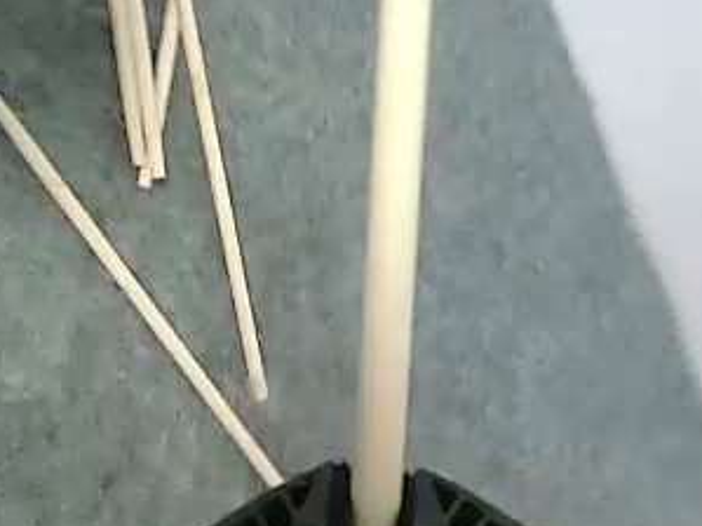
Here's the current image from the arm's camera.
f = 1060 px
Question: What distance is the point at x=238, y=383 from the camera at? Answer in a sentence.
Answer: From where the picture was taken, the point at x=238, y=383 is about 411 mm away.

Question: Tell me the distance from the viewpoint to the point at x=459, y=271. Answer in a sentence.
Answer: The point at x=459, y=271 appears at a camera distance of 496 mm.

Question: distance the point at x=238, y=383 and the point at x=76, y=494
Answer in a sentence.
Answer: A straight line from the point at x=238, y=383 to the point at x=76, y=494 would be 75 mm long.

Question: Depth to the point at x=139, y=437, please. Answer in a sentence.
Answer: Judging by eye, the point at x=139, y=437 is 383 mm from the camera.

Question: When you look at this picture and think about how far things are from the camera, which would you say is nearer, the point at x=76, y=494 or the point at x=550, y=466? Answer in a sentence.
Answer: Between the point at x=76, y=494 and the point at x=550, y=466, the lens is nearest to the point at x=76, y=494.

Question: What depth would a depth sensor at the camera report for the point at x=527, y=372? Answer in a sentence.
Answer: The picture puts the point at x=527, y=372 at a depth of 515 mm.

Question: How much is the distance from the point at x=527, y=372 to the point at x=139, y=437? Answer in a sentence.
Answer: The real-world distance between the point at x=527, y=372 and the point at x=139, y=437 is approximately 208 mm.

